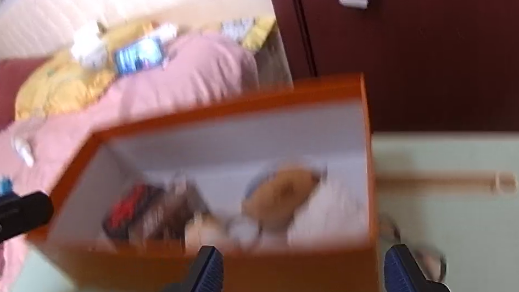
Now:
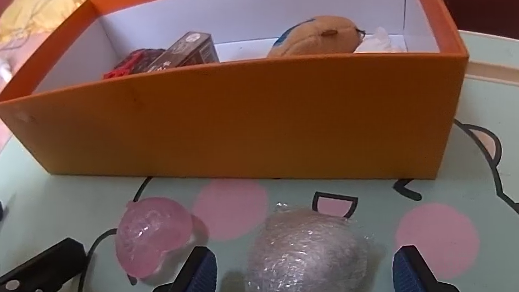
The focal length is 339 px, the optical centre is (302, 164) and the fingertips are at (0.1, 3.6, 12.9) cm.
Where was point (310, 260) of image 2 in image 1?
out of view
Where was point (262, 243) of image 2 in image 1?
out of view
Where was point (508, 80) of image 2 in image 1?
[465, 192]
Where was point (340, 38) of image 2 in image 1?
[296, 194]
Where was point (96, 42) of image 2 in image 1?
[105, 165]
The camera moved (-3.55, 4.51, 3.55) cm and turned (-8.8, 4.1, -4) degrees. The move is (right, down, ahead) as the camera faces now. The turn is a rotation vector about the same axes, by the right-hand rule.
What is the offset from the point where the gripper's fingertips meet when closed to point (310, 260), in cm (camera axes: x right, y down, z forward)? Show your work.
In image 1: out of view, so can't triangulate
Estimated depth: about 10.1 cm
Right of the camera = (x - centre x) * depth / focal length = (310 - 302) * 10.1 / 339 = 0.2 cm
Down from the camera = (y - centre y) * depth / focal length = (260 - 164) * 10.1 / 339 = 2.9 cm
From the fingertips = (right, down, depth) - fingertips = (0.2, 2.9, 10.1) - (0.1, 3.6, 12.9) = (0.1, -0.7, -2.8) cm
Between the fingers? maybe
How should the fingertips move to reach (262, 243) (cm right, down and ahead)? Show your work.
In image 1: out of view, so can't triangulate
Estimated depth: about 10.9 cm
Right of the camera = (x - centre x) * depth / focal length = (262 - 302) * 10.9 / 339 = -1.3 cm
Down from the camera = (y - centre y) * depth / focal length = (243 - 164) * 10.9 / 339 = 2.5 cm
From the fingertips = (right, down, depth) - fingertips = (-1.3, 2.5, 10.9) - (0.1, 3.6, 12.9) = (-1.4, -1.1, -2.0) cm
Between the fingers? maybe
